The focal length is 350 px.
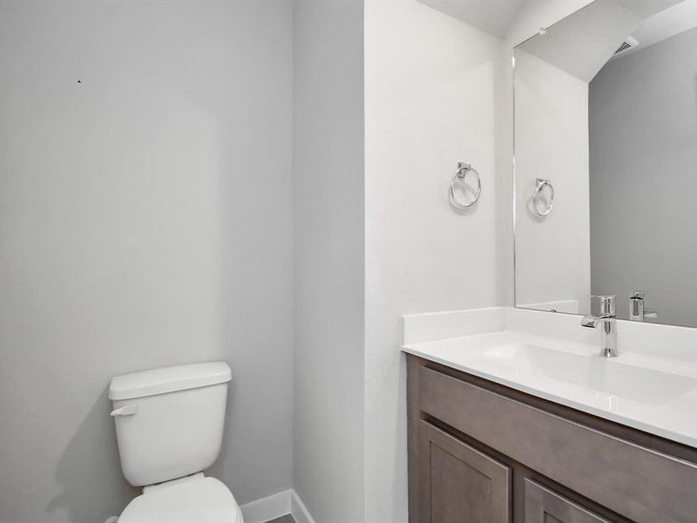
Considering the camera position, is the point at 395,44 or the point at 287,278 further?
the point at 287,278

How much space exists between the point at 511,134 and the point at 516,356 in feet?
3.06

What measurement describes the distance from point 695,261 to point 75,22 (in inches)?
88.9

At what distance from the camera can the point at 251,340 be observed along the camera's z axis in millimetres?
1657

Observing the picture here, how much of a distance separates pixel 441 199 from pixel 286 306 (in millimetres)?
893

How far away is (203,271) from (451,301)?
1057 millimetres

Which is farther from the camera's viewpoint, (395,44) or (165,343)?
(165,343)

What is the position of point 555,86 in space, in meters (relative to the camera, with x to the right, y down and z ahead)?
(0.83, -0.70, 1.43)

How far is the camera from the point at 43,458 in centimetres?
129

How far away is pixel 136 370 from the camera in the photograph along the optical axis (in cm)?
142

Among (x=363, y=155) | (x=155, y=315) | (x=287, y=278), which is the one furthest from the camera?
(x=287, y=278)

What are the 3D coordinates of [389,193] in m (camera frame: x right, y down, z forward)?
(0.14, -0.23, 1.23)

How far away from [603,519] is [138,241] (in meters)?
1.66

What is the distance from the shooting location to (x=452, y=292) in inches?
54.5

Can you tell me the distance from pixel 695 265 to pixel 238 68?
1864 millimetres

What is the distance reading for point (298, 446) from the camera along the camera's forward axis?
1702 millimetres

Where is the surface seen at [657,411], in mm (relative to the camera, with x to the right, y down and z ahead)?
(619, 301, 714)

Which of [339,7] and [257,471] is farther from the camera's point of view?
[257,471]

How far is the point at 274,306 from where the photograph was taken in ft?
5.62

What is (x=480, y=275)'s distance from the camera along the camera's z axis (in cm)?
147

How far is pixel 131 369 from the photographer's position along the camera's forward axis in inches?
55.9

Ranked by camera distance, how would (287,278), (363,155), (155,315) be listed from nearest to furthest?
(363,155) < (155,315) < (287,278)

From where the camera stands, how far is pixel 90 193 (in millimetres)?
1360
